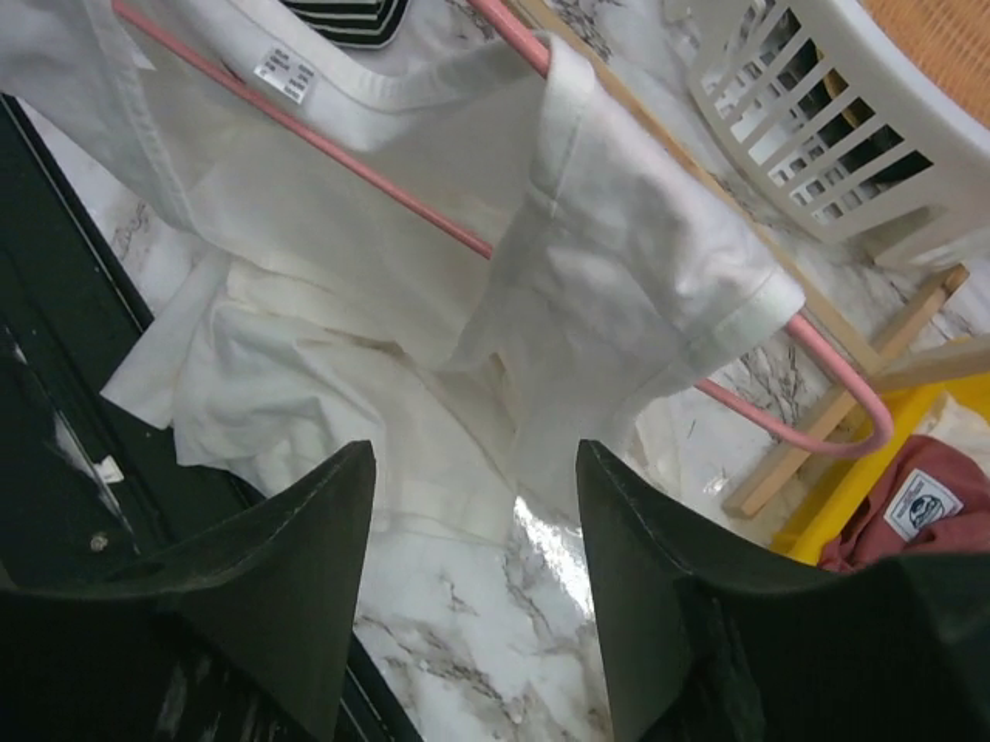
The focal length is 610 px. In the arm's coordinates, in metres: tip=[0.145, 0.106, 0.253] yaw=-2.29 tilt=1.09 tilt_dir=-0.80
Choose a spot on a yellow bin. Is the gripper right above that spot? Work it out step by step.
Yellow bin: pixel (846, 483)
Spot straight below the gripper: (430, 487)
Error right in the picture ≈ 0.253 m
Error up in the picture ≈ 0.000 m
Picture right, in the arm's axes = (cos(yaw), sin(yaw)) = (cos(-2.29), sin(-2.29)) = (-0.659, -0.752)
Picture up, in the arm's axes = (-sin(yaw), cos(yaw)) = (0.752, -0.659)
Move = error right × picture right + error up × picture up = 0.253 × (-0.659, -0.752) + 0.000 × (0.752, -0.659) = (-0.167, -0.190) m
Target = tip + move = (0.145, 0.106) + (-0.167, -0.190) = (-0.022, -0.084) m
Distance to move = √((-0.167)² + (-0.190)²) = 0.253 m
Lined up (within 0.02 m)? 0.253 ≥ 0.02, so no
